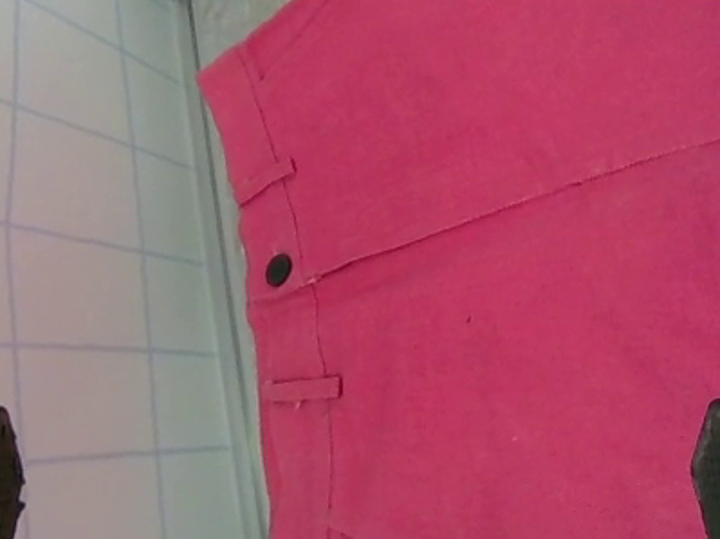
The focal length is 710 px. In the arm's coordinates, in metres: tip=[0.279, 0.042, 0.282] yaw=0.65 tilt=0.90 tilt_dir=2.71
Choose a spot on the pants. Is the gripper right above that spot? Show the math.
Pants: pixel (581, 155)
Where the gripper would land: (669, 420)
Error right in the image ~ -0.025 m
Error up in the image ~ 0.132 m
Image right, in the arm's axes = (cos(yaw), sin(yaw)) = (cos(0.65), sin(0.65)) = (0.796, 0.605)
Image up, in the arm's axes = (-sin(yaw), cos(yaw)) = (-0.605, 0.796)
Move = error right * image right + error up * image up = -0.025 * (0.796, 0.605) + 0.132 * (-0.605, 0.796) = (-0.100, 0.090) m
Goal = tip + move = (0.279, 0.042) + (-0.100, 0.090) = (0.179, 0.132) m
Distance to move = sqrt((-0.100)**2 + 0.090**2) = 0.135 m
Lined up (within 0.02 m)? 0.135 >= 0.02, so no
